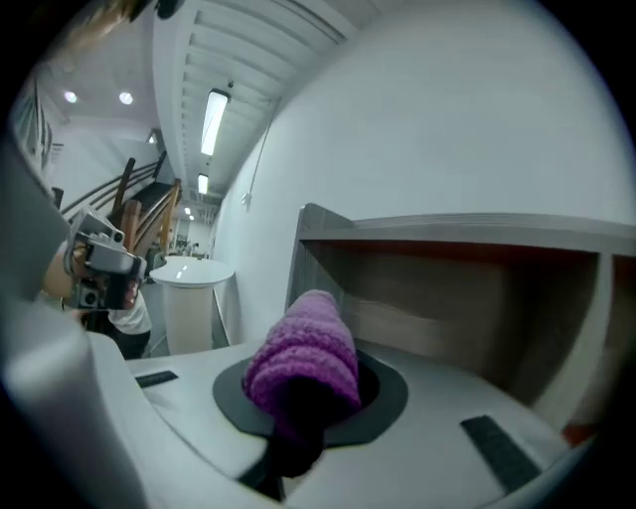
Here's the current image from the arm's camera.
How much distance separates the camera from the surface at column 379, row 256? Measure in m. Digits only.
0.23
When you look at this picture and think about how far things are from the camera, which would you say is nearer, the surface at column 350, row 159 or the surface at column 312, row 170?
surface at column 350, row 159
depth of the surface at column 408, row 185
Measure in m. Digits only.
0.22
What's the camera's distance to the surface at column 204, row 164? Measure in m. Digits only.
2.29
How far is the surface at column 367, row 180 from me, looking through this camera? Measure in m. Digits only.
0.29
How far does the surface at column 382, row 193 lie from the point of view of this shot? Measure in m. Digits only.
0.26
